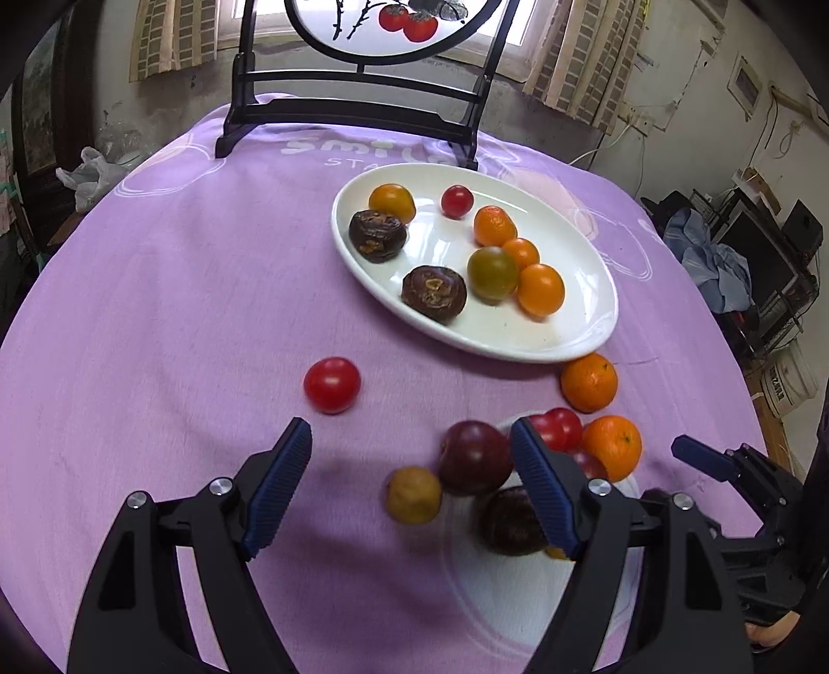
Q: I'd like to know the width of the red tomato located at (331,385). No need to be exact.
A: The real-world width of the red tomato located at (331,385) is close to 3 centimetres.
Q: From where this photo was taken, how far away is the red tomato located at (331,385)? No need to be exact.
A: In this image, the depth of the red tomato located at (331,385) is roughly 15 centimetres.
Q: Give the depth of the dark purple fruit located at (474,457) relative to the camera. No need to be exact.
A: In this image, the depth of the dark purple fruit located at (474,457) is roughly 14 centimetres.
